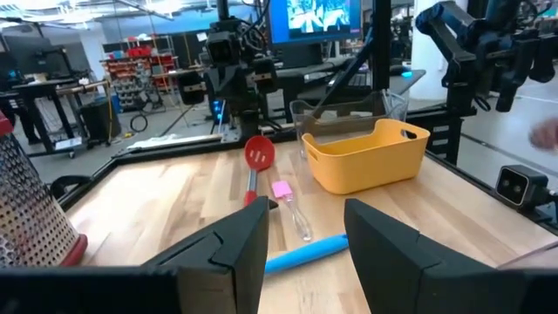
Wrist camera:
Seen from the camera, pixel (x=184, y=88) lies at a depth of 54cm.
The distance of pixel (x=336, y=267) from pixel (x=336, y=196) is about 16cm.
Along the viewing axis, pixel (x=336, y=196) lies beyond pixel (x=336, y=267) by 14cm.
Of the two, pixel (x=207, y=78) and pixel (x=262, y=255), the one nearest the camera is pixel (x=262, y=255).
